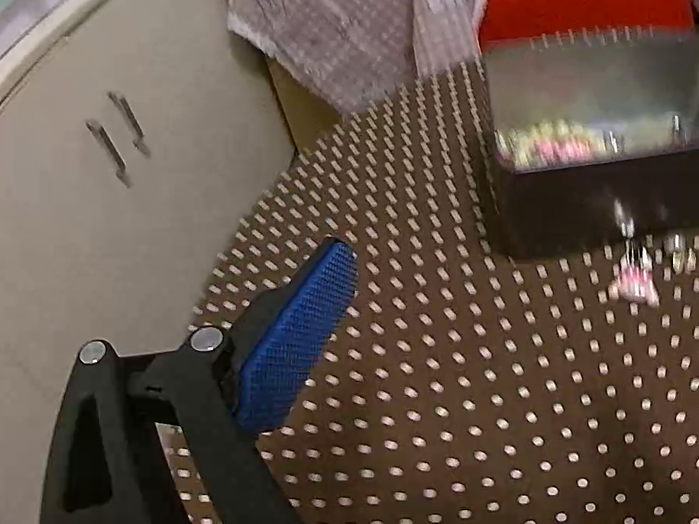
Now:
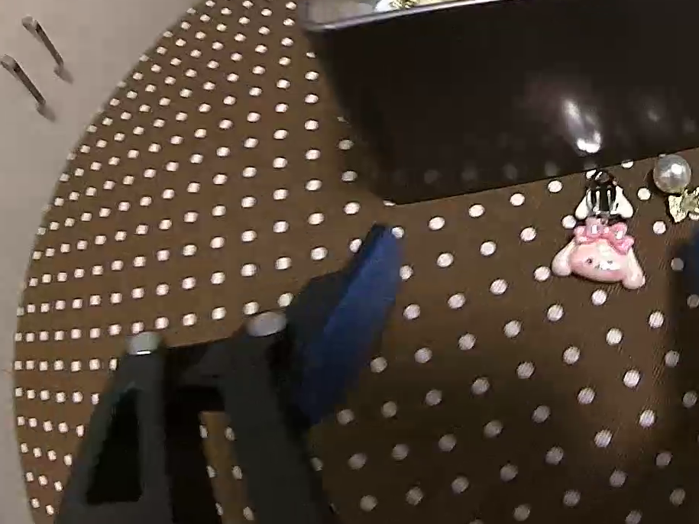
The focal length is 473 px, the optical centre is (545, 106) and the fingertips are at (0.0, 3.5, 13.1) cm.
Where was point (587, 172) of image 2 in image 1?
[626, 241]
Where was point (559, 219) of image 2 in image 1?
[610, 267]
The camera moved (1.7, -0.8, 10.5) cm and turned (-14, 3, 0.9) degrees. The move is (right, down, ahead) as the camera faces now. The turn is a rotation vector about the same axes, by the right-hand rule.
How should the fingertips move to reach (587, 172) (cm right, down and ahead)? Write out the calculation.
In image 1: (626, 241)
Lens distortion: too large to triangulate
Estimated depth: about 13.8 cm
Right of the camera = (x - centre x) * depth / focal length = (587 - 545) * 13.8 / 473 = 1.2 cm
Down from the camera = (y - centre y) * depth / focal length = (172 - 106) * 13.8 / 473 = 1.9 cm
From the fingertips = (right, down, depth) - fingertips = (1.2, 1.9, 13.8) - (0.0, 3.5, 13.1) = (1.2, -1.6, 0.7) cm
Would closing now pinch that exact spot? maybe
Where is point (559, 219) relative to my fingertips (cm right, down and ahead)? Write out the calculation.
In image 1: (610, 267)
Lens distortion: too large to triangulate
Estimated depth: about 12.8 cm
Right of the camera = (x - centre x) * depth / focal length = (559 - 545) * 12.8 / 473 = 0.4 cm
Down from the camera = (y - centre y) * depth / focal length = (219 - 106) * 12.8 / 473 = 3.1 cm
From the fingertips = (right, down, depth) - fingertips = (0.4, 3.1, 12.8) - (0.0, 3.5, 13.1) = (0.4, -0.4, -0.3) cm
Would closing now pinch that exact spot? yes
